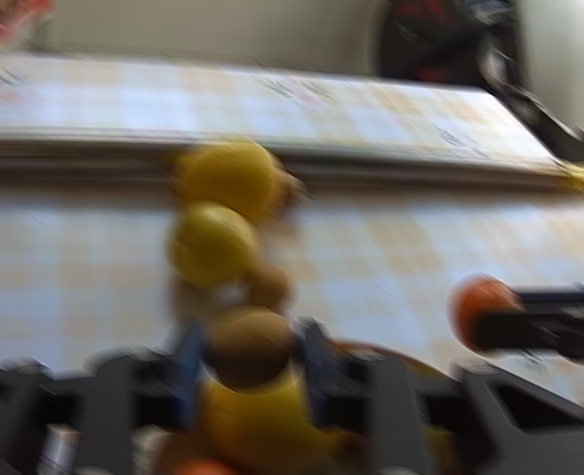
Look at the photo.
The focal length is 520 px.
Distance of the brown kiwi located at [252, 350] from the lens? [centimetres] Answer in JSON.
{"value_cm": 13.8}

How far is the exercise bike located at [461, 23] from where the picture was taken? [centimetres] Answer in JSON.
{"value_cm": 112.2}

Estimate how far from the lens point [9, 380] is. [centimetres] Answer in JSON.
{"value_cm": 8.3}

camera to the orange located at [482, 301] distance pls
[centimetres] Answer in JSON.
{"value_cm": 21.9}

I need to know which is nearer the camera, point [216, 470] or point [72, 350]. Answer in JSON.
{"value": "point [216, 470]"}

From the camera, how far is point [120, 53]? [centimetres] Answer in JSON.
{"value_cm": 134.0}

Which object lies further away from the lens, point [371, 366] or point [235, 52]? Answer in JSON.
{"value": "point [235, 52]"}

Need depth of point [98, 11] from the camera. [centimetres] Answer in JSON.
{"value_cm": 123.1}

